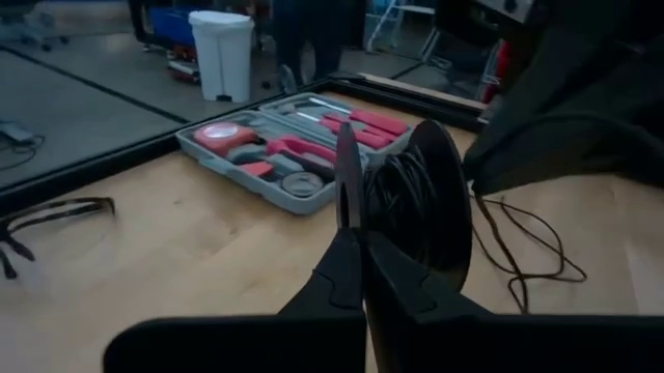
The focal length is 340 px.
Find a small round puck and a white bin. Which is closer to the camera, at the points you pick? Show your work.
Small round puck: at (303, 184), depth ≈ 33.5 cm
White bin: at (222, 30), depth ≈ 229.6 cm
Compare the depths: 33.5 < 229.6
Closer: small round puck
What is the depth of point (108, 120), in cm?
217.3
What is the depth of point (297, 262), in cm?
27.2
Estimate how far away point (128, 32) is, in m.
4.056
